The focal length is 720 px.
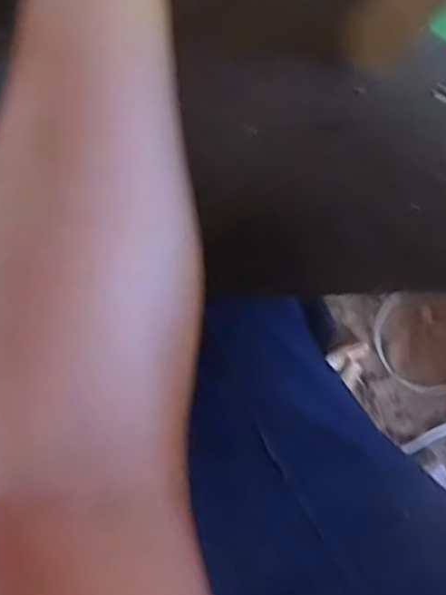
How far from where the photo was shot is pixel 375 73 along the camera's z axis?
328 millimetres

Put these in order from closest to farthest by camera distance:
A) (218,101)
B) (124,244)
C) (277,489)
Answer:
(124,244), (218,101), (277,489)

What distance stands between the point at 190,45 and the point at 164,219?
0.10 metres

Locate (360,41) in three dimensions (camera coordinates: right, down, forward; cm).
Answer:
(6.6, -12.3, 32.8)

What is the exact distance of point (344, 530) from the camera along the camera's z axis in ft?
1.48

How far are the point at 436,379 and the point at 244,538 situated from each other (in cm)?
66.4

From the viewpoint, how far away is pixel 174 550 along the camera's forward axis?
24.3 cm

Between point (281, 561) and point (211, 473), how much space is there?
0.06m

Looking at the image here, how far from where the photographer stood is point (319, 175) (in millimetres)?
331

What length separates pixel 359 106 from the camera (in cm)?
32.8

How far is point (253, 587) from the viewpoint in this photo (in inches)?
16.90

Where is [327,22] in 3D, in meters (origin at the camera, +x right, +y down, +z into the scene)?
(0.051, -0.133, 0.328)

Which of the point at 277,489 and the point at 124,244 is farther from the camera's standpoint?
the point at 277,489

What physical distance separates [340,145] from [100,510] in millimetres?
189

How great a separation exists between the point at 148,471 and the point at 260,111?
169 mm

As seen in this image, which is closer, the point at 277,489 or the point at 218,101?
the point at 218,101

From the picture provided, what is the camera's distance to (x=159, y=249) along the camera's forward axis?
264mm

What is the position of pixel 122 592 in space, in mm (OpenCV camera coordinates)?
(-29, 82, 224)

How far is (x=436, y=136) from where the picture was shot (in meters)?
0.33

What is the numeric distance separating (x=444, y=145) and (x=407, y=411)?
2.460ft

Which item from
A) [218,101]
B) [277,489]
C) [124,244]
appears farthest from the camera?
[277,489]

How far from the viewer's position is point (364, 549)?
0.45 metres
